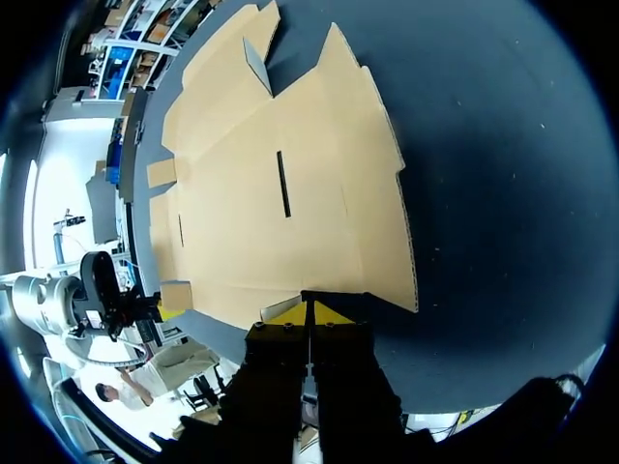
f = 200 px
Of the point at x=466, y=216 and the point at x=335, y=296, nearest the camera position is the point at x=466, y=216.
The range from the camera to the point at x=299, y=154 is 0.119 meters.
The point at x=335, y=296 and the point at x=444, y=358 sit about 0.078 meters from each other.
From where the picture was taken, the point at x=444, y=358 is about 0.080 meters away.
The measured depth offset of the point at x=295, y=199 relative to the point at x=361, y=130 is 0.028 meters.
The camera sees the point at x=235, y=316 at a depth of 0.175 meters.
